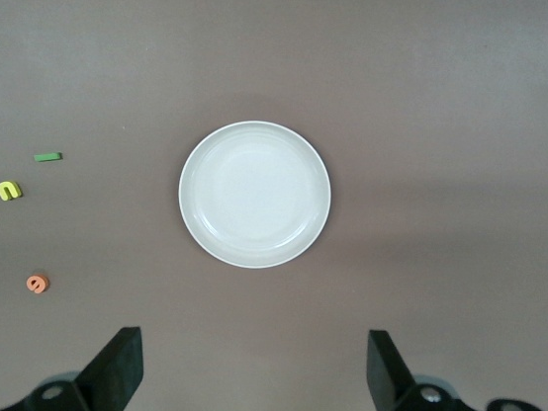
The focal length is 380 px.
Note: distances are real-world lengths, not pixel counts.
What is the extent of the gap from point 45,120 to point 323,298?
45.1cm

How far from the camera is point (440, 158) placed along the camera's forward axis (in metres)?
0.511

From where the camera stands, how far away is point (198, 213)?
52.1cm

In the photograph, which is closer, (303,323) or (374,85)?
(374,85)

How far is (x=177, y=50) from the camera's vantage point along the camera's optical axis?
0.480m

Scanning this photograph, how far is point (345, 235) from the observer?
0.537 m

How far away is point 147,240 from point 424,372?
1.523ft

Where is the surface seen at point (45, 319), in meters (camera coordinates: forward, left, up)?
(0.572, 0.336, -0.169)

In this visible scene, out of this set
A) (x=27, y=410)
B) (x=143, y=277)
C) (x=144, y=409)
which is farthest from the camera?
(x=144, y=409)

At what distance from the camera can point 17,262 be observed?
550 mm

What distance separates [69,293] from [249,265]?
0.269 m

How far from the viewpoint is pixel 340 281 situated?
21.77 inches

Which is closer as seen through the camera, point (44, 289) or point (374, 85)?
point (374, 85)

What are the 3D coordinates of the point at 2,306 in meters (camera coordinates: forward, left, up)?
(0.566, 0.396, -0.148)

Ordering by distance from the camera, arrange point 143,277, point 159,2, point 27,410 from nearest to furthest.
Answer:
point 27,410
point 159,2
point 143,277

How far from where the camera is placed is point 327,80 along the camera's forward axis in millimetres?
488

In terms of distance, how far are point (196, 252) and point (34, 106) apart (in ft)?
0.933

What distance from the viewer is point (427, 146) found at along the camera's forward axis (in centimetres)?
50.7

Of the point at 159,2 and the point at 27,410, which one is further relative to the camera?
the point at 159,2

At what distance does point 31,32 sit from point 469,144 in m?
0.582

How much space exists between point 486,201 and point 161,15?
19.48 inches

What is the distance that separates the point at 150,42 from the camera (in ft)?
1.569

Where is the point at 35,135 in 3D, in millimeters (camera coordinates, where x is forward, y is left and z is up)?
(507, 315, 92)
